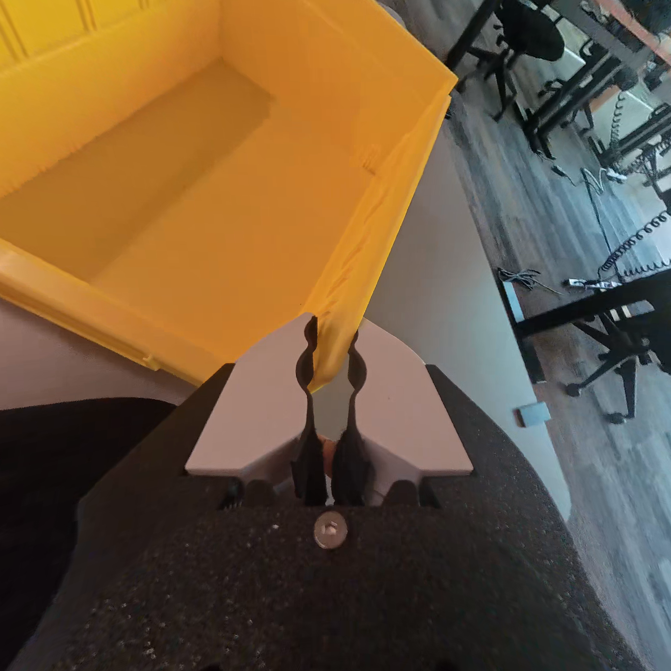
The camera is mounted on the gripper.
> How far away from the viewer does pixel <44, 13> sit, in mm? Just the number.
137
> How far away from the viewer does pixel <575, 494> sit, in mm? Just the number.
1281
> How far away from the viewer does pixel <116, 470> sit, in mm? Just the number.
63
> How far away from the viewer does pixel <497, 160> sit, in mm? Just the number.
2011
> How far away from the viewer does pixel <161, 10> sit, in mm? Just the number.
186
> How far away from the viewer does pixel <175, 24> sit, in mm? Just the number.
201
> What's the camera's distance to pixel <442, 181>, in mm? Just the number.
362
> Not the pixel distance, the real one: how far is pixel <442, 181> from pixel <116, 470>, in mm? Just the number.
420
